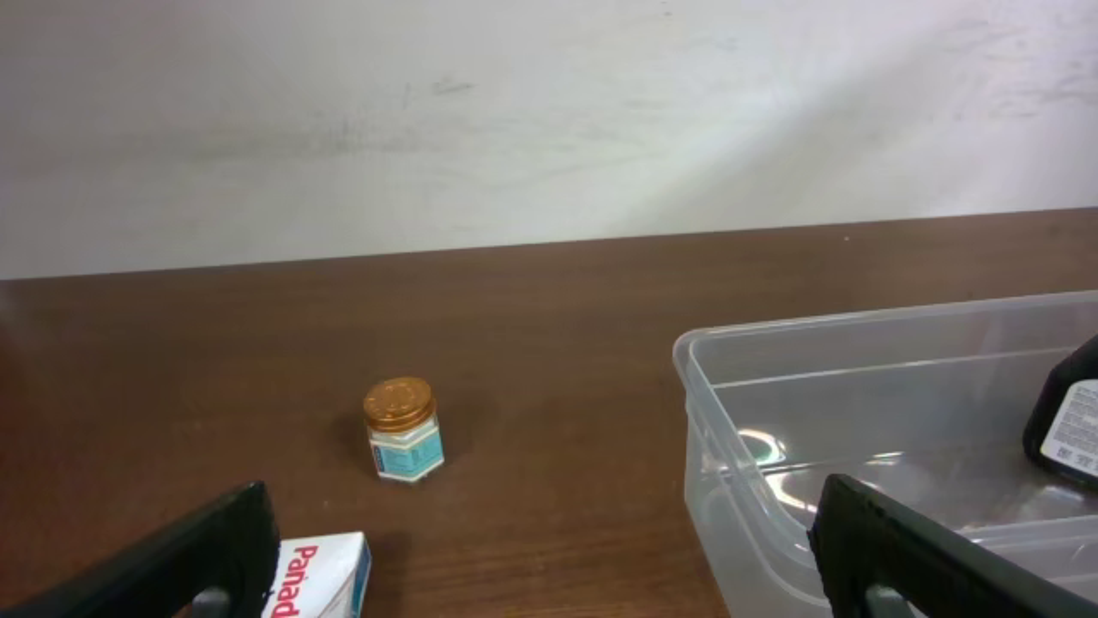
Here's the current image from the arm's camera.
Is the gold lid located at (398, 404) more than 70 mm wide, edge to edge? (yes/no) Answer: no
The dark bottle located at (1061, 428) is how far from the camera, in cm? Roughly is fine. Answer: The depth is 30 cm.
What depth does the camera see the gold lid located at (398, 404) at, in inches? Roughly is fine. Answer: About 12 in from the camera.
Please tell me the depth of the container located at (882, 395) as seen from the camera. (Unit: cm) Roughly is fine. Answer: Roughly 30 cm.
